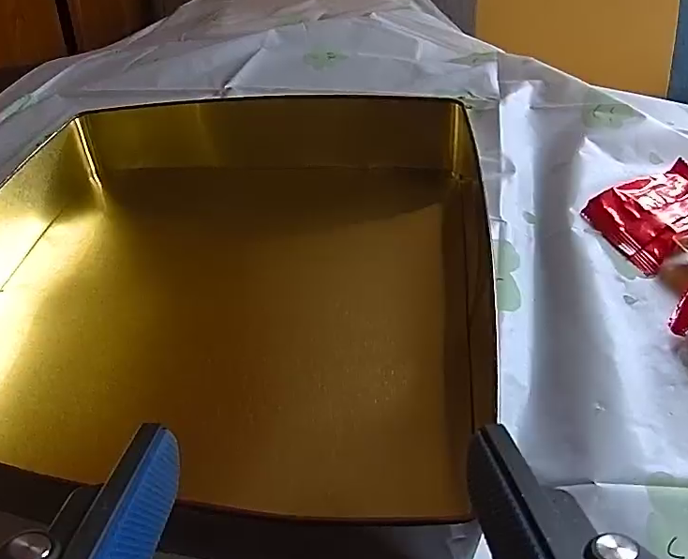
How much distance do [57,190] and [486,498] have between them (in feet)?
1.168

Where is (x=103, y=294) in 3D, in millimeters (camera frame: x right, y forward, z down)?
(-133, 299, 8)

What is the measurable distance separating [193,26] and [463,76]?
0.403 metres

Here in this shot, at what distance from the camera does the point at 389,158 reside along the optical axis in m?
0.370

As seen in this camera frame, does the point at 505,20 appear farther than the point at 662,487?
Yes

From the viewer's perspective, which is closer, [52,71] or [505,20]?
[52,71]

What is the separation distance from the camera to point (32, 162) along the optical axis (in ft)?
1.079

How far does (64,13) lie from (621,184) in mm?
1188

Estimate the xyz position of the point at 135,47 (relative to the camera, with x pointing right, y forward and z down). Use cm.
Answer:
(-26.1, 65.1, -29.3)

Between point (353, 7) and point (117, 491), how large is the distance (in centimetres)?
74.4

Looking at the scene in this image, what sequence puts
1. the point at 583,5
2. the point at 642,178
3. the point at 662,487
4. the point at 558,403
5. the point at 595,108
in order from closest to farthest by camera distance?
the point at 662,487 → the point at 558,403 → the point at 642,178 → the point at 595,108 → the point at 583,5

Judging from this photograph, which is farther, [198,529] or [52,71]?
[52,71]

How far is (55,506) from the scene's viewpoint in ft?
0.570

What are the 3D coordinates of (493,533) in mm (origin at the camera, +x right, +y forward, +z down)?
(27, 93, 45)

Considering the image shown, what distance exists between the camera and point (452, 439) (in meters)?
0.223

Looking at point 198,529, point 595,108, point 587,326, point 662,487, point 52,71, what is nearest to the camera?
point 198,529

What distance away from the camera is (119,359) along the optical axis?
0.865 ft

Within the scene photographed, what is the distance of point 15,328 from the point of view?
281 mm

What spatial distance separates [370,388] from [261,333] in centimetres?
6.2

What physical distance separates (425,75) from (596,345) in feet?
1.075

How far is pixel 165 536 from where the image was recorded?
0.172m

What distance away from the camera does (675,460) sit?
203mm

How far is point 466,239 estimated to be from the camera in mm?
301
